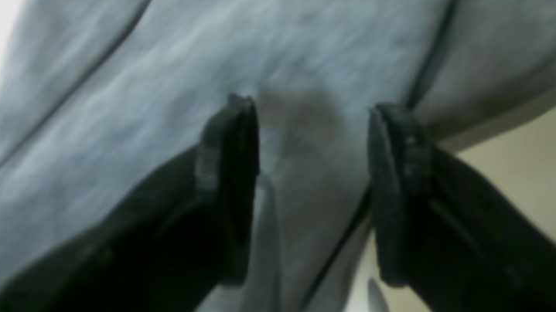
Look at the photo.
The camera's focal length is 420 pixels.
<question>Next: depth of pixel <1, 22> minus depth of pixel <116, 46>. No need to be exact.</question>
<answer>1 inch farther.</answer>
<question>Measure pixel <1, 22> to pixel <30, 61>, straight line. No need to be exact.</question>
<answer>The distance is about 2 inches.</answer>
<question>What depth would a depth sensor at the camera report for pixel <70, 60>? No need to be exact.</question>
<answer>I'd estimate 7 inches.</answer>
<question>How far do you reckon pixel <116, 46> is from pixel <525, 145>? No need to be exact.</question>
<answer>approx 7 inches</answer>
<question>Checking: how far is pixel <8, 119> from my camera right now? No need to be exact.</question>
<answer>It's roughly 6 inches from the lens.</answer>
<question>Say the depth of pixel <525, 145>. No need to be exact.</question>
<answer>It's roughly 7 inches from the lens.</answer>
